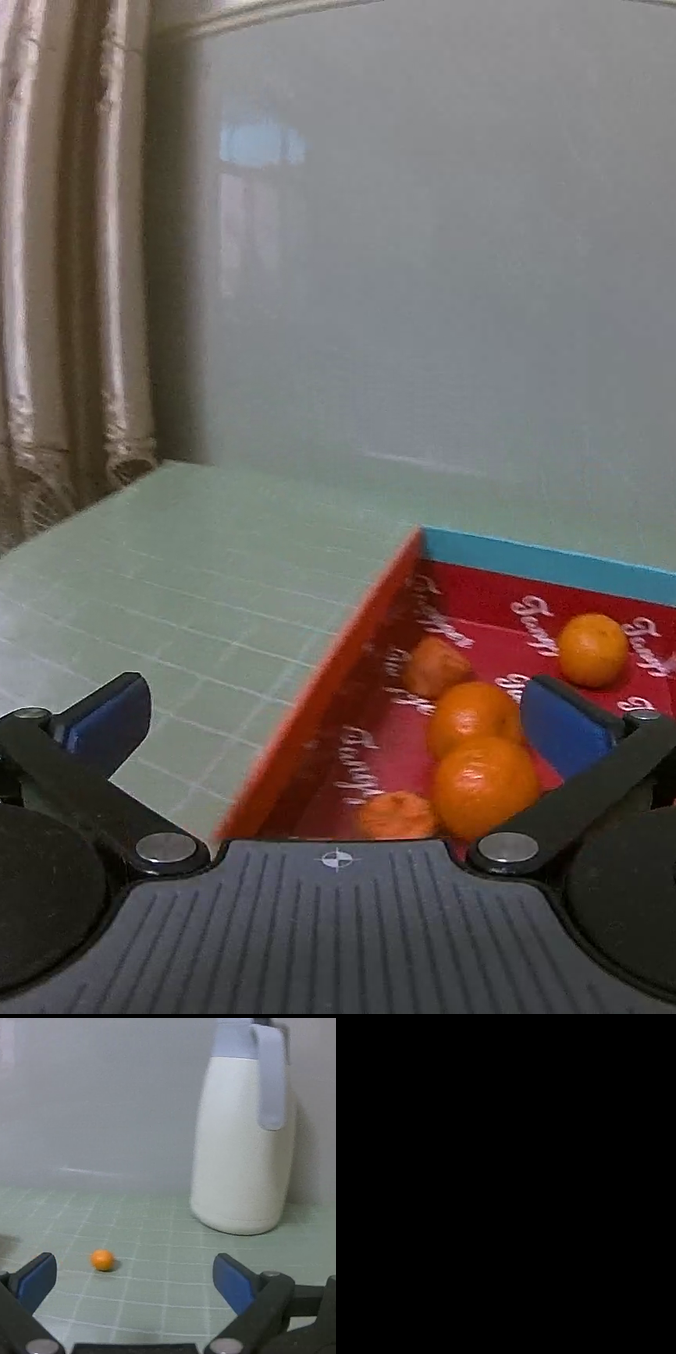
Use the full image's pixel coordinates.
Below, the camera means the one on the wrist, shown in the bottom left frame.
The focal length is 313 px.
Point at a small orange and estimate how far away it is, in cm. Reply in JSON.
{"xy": [102, 1260], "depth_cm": 29.1}
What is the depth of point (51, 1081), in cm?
46.6
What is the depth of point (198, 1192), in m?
0.383
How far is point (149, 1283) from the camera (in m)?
0.281
